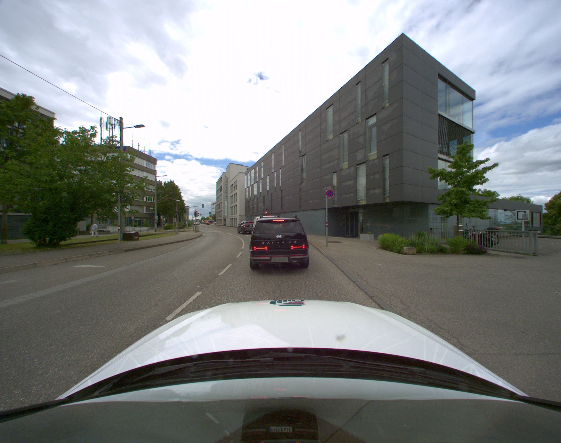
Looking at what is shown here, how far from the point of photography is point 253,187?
43.6 m

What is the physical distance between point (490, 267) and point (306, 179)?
18709mm

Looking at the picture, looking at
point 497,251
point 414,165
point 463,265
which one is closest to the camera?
point 463,265

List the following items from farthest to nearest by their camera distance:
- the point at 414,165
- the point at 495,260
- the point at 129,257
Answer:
the point at 414,165, the point at 129,257, the point at 495,260

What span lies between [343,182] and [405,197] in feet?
19.3

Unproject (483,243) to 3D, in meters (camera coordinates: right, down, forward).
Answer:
(10.91, 1.24, 11.52)

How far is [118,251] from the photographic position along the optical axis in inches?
432

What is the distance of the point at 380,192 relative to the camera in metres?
14.6

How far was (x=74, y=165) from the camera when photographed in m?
11.8

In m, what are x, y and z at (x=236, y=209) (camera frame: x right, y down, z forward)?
(-13.86, -3.02, 60.39)

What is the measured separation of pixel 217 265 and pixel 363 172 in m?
13.3

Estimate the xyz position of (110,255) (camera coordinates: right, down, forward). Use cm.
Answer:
(-841, 169, 1012)

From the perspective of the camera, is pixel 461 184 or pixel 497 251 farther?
pixel 497 251

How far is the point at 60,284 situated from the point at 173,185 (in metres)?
54.7

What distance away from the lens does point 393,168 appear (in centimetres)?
1372

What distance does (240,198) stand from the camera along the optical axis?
55.6 m

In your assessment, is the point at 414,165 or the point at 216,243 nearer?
the point at 414,165

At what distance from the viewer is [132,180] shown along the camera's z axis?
39.8 feet

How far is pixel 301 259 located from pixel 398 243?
6.01 meters

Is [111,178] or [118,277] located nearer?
[118,277]

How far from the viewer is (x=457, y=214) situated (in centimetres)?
1049

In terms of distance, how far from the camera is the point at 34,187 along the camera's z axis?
8987 millimetres

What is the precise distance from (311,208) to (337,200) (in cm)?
448
